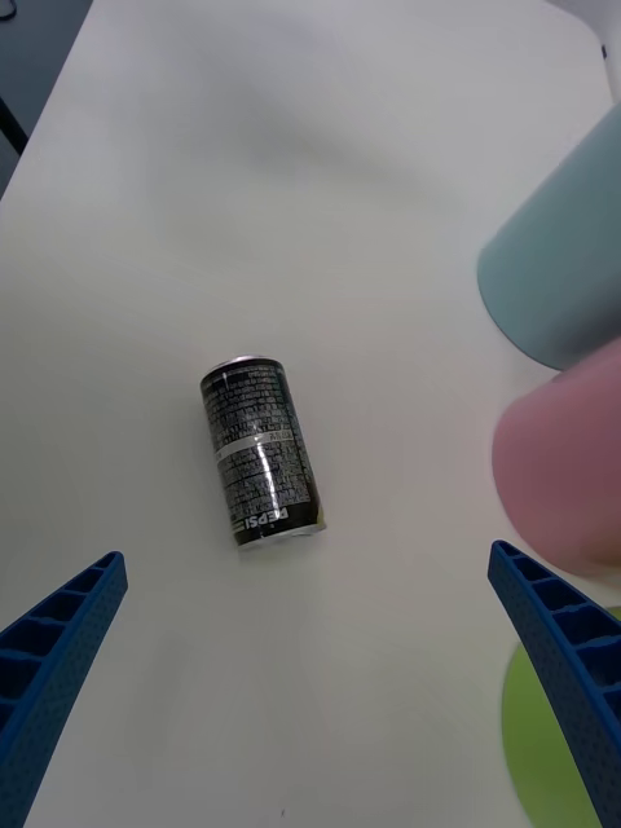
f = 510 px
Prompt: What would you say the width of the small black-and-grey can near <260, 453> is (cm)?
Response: 5.0 centimetres

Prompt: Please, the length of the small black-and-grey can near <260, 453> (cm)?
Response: 10.1 centimetres

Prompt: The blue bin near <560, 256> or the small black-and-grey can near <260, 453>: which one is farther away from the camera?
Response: the blue bin

